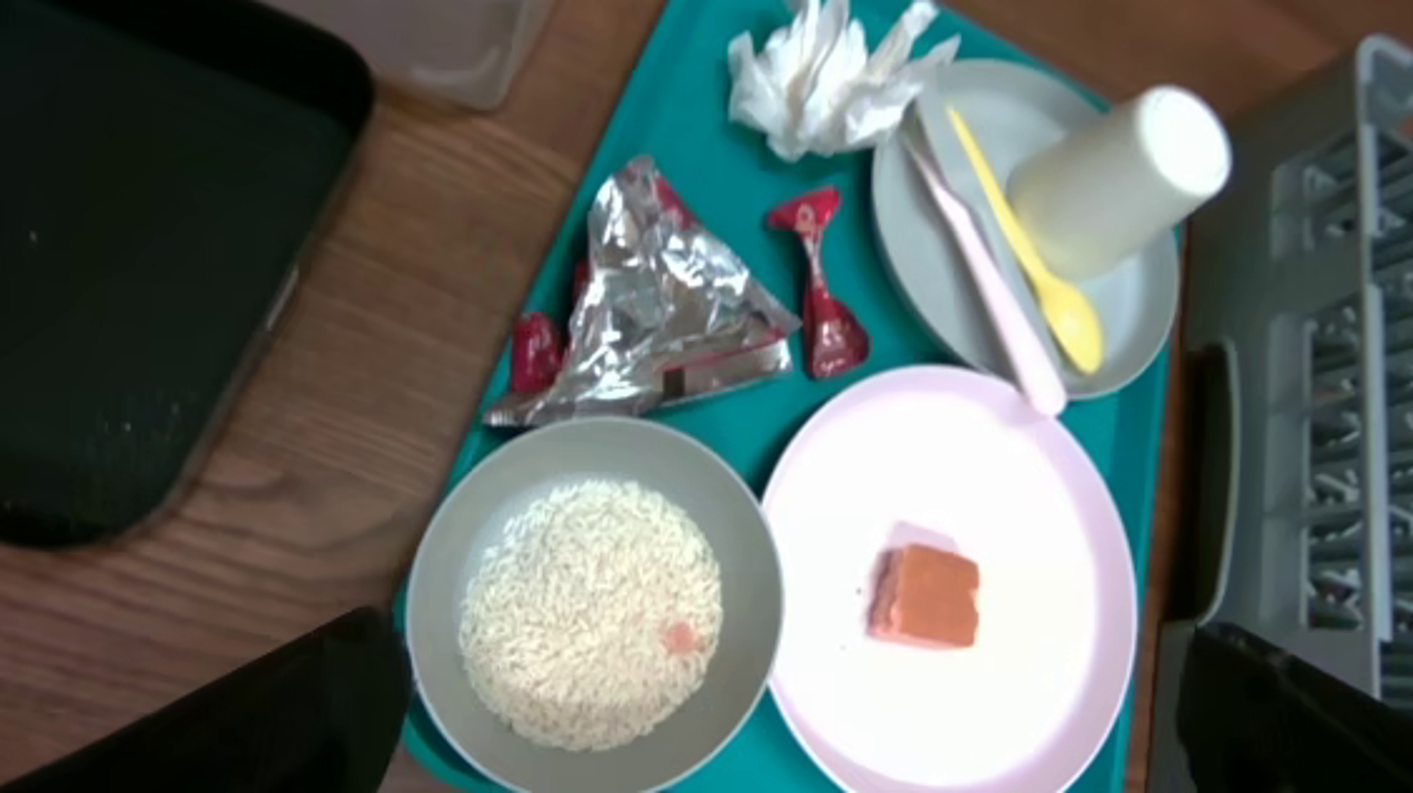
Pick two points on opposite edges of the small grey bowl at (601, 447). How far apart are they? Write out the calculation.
True size ≈ 12.3 cm
Edges: (407, 609), (781, 609)
Size in the image = 781 - 407 = 374 px
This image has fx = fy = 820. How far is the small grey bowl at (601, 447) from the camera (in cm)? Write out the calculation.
Depth = focal length * true size / size in the image = 820 * 12.3 / 374 = 27.0 cm
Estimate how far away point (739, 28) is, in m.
0.405
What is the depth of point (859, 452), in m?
0.352
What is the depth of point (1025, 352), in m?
0.381
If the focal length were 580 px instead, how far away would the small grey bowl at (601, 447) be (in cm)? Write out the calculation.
Depth = focal length * true size / size in the image = 580 * 12.3 / 374 = 19.1 cm
